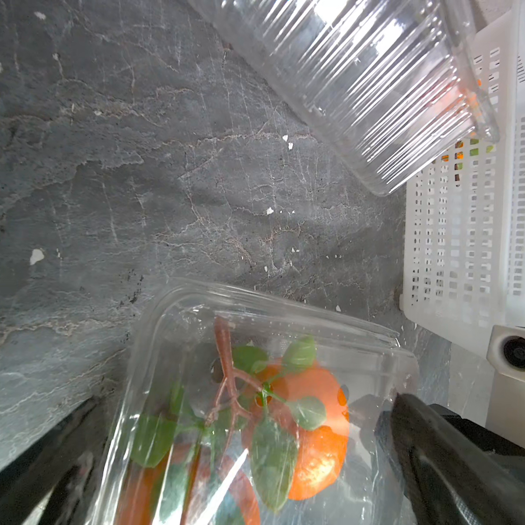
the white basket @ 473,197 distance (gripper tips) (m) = 0.315
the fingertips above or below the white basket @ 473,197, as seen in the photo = below
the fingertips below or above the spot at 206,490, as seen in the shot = above
